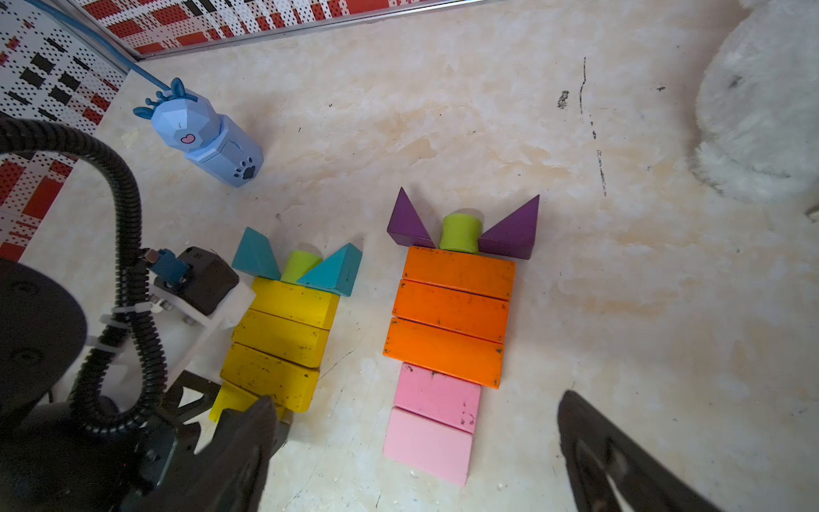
> Taking x to grow rightward, would the offset dx = x_centre - x_object for the small yellow block near (283, 338) be negative or positive?
Positive
> To set a sponge in the opposite half of the image from the smallest yellow block near (237, 399), should the robot put it in the right or left half?
Right
> With pixel x increasing to the right, is the smallest yellow block near (237, 399)'s x-coordinate minus the image centre's x negative or positive?
Negative
